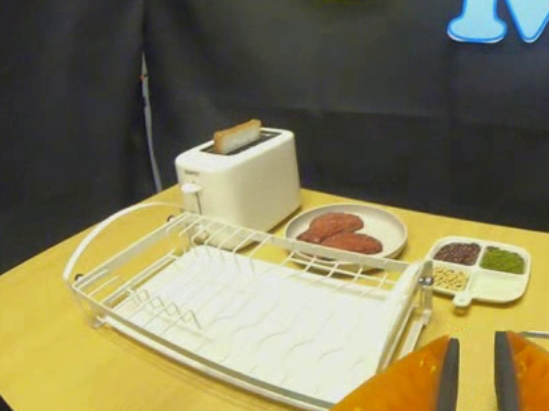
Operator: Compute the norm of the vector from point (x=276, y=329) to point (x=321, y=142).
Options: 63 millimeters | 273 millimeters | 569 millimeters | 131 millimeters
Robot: 569 millimeters
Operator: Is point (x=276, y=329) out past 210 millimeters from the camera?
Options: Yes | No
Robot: Yes
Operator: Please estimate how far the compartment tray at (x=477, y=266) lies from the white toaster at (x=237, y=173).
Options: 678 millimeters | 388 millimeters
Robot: 388 millimeters
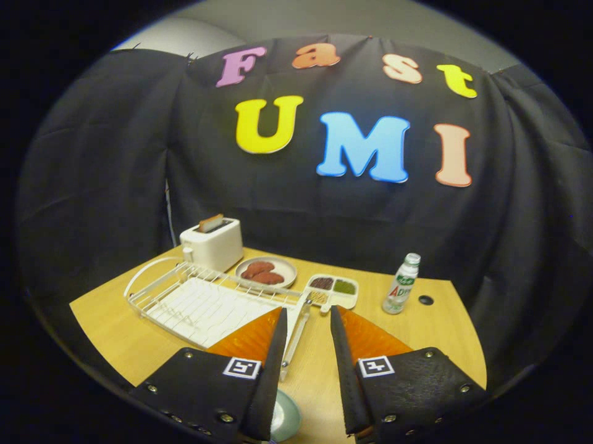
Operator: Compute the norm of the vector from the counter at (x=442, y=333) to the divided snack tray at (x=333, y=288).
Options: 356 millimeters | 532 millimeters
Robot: 356 millimeters
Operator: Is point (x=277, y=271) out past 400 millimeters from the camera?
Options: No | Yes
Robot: Yes
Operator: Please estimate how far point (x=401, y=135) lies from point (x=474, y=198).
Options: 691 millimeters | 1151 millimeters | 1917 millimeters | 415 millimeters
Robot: 415 millimeters
